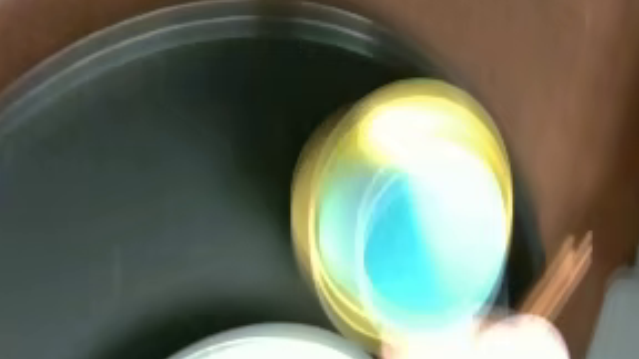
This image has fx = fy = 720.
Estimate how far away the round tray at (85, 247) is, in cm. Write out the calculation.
Real size ≈ 13.5 cm
Opposite edges: (3, 94), (187, 344)
Apparent size = √((187 − 3)² + (344 − 94)²) = 310 px
Distance = focal length × real size / apparent size = 720 × 13.5 / 310 = 31.4 cm
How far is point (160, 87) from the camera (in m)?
0.317
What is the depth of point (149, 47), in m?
0.315
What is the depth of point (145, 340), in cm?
32.1
